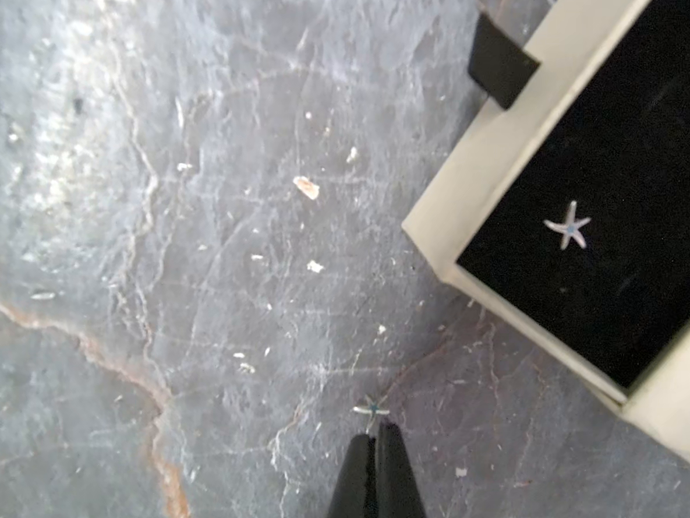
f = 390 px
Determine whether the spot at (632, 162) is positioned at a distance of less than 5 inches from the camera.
Yes
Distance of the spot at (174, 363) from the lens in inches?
4.1
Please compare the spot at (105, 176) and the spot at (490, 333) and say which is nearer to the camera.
spot at (105, 176)
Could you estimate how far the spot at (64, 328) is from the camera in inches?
3.9
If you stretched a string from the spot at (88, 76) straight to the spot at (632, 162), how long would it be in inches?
4.5
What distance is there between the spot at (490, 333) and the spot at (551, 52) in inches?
2.8
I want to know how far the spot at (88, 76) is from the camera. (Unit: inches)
3.2
